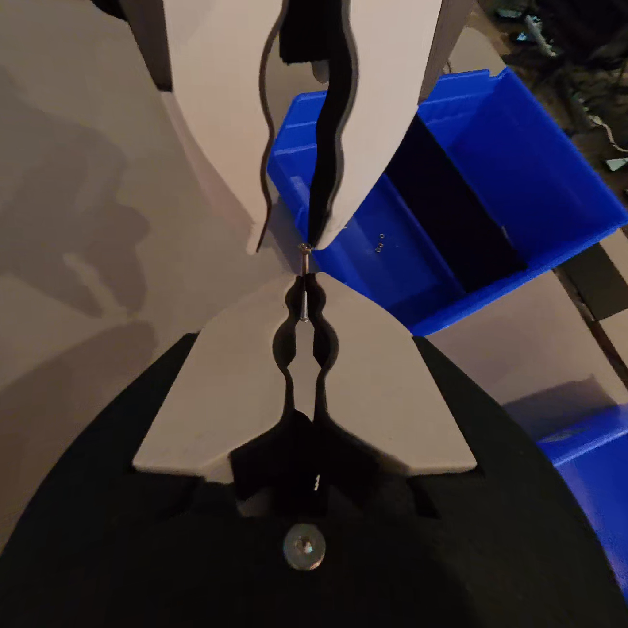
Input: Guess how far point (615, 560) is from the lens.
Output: 335 mm
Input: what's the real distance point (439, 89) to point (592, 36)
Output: 1840 mm
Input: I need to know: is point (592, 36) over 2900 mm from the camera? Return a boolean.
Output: false
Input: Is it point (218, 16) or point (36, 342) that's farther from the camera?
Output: point (36, 342)
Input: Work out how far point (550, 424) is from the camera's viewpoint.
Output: 367 mm
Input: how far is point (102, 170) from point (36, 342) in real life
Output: 162 mm
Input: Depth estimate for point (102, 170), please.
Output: 313 mm
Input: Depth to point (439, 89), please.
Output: 358 mm
